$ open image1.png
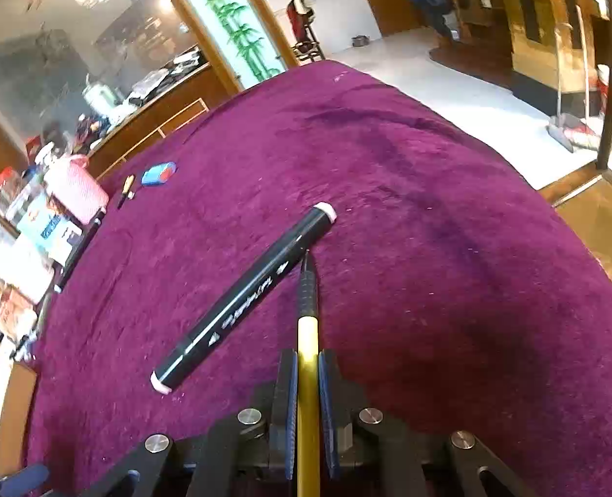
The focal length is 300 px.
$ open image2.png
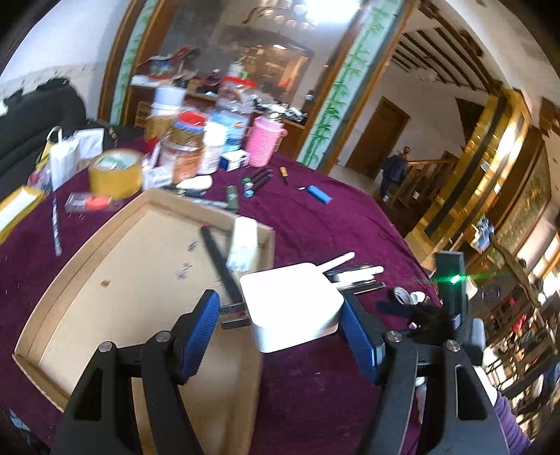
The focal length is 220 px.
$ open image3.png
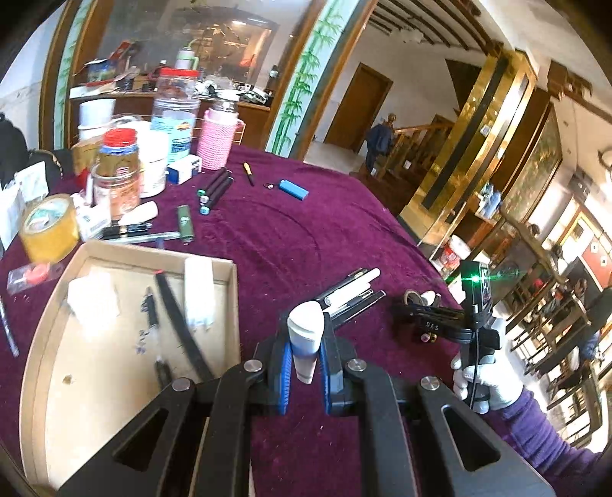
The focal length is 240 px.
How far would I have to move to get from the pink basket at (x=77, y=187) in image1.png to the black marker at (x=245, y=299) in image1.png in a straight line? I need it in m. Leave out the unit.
0.505
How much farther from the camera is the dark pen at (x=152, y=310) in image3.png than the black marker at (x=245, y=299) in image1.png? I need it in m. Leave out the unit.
0.050
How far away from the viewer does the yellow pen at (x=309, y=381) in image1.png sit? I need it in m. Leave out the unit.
0.108
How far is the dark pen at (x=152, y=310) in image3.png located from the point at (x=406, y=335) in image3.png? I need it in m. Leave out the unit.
0.352
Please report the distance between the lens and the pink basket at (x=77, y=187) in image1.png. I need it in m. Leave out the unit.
0.434
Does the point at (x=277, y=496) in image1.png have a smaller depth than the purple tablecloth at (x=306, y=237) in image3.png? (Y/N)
Y
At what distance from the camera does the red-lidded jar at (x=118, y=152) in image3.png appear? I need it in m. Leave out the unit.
0.216
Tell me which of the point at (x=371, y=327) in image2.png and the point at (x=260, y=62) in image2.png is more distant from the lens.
point at (x=260, y=62) in image2.png
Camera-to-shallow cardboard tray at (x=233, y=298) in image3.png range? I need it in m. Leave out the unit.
0.224
